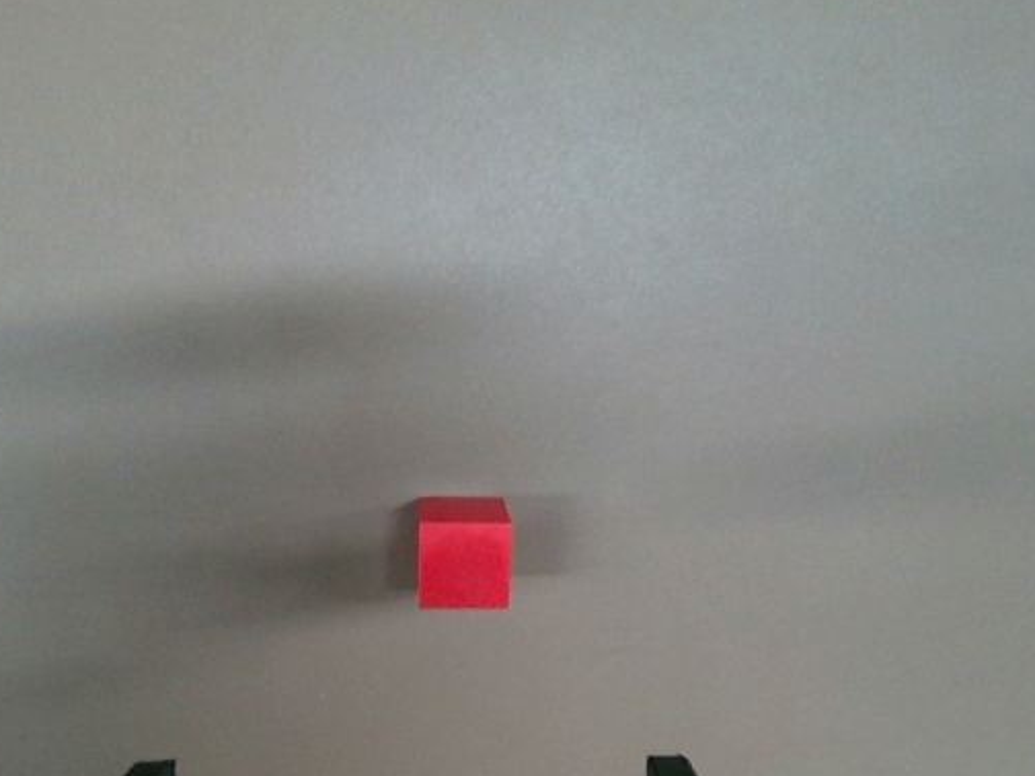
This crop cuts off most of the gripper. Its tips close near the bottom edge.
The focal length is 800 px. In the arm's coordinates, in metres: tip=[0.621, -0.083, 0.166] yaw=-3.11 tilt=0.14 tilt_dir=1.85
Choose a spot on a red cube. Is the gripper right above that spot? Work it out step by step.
Red cube: pixel (465, 532)
Spot straight below the gripper: (421, 550)
Offset right in the image ≈ 0.017 m
Offset up in the image ≈ 0.006 m
Image right, in the arm's axes = (cos(yaw), sin(yaw)) = (cos(-3.11), sin(-3.11)) = (-1.000, -0.032)
Image up, in the arm's axes = (-sin(yaw), cos(yaw)) = (0.032, -1.000)
Move = offset right * image right + offset up * image up = 0.017 * (-1.000, -0.032) + 0.006 * (0.032, -1.000) = (-0.017, -0.007) m
New position = tip + move = (0.621, -0.083) + (-0.017, -0.007) = (0.604, -0.090) m
Length of the move = sqrt((-0.017)^2 + (-0.007)^2) = 0.018 m
Lined up (within 0.02 m)? 0.018 < 0.02, so yes
